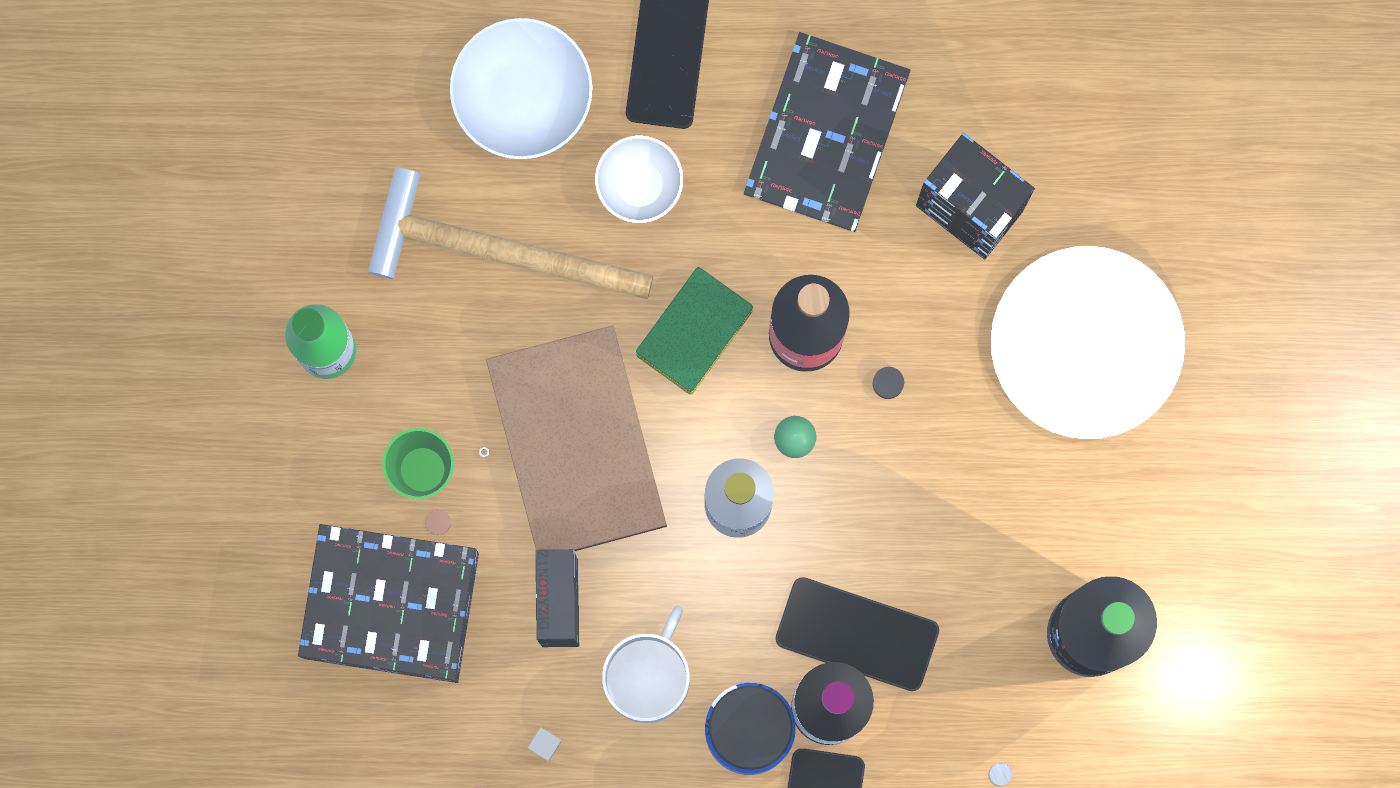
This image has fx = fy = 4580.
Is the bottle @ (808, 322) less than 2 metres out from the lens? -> no
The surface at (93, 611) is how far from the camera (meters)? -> 4.62
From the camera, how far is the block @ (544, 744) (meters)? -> 4.58
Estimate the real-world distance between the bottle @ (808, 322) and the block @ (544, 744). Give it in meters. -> 0.52
